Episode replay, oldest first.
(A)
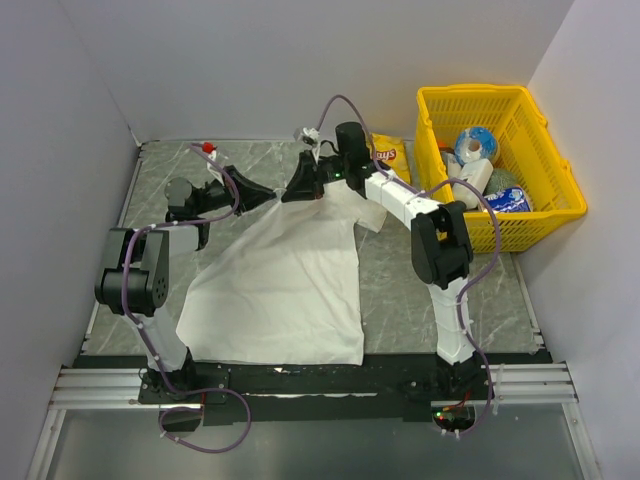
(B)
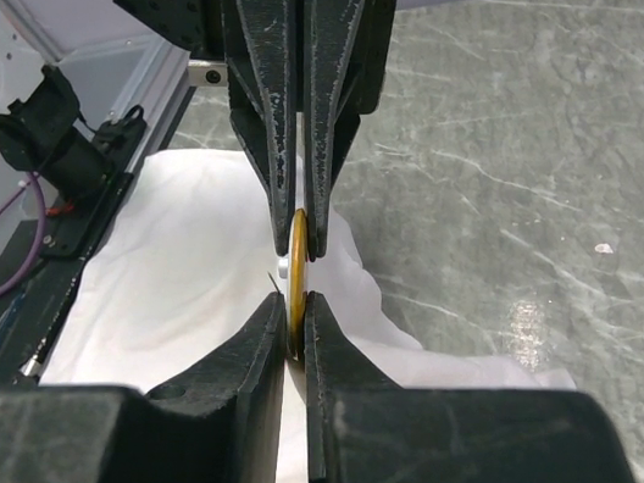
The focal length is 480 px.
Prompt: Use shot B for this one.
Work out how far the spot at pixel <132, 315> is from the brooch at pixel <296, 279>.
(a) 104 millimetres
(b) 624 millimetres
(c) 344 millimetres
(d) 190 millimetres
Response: c

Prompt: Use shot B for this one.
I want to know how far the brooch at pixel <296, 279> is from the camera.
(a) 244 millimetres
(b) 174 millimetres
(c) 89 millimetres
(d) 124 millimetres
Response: d

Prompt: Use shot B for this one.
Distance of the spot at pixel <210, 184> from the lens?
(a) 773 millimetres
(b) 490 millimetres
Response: b

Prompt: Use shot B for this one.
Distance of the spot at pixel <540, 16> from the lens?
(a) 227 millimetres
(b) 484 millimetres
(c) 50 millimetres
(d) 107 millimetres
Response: b

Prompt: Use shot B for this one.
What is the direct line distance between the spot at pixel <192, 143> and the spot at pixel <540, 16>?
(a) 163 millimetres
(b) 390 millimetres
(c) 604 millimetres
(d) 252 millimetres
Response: b

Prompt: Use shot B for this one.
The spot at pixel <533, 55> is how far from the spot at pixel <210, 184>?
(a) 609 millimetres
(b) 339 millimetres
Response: b

